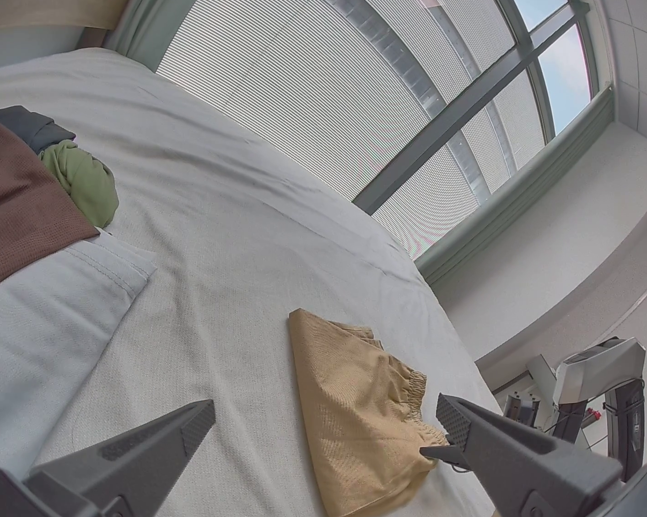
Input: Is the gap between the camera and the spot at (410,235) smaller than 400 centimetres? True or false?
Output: true
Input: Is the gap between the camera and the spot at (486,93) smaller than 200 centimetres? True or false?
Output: true
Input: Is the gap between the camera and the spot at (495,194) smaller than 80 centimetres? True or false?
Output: false
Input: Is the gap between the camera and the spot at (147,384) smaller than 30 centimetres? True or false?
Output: true
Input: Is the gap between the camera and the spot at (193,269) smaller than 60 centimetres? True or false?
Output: true
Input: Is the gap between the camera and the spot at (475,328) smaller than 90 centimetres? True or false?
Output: false
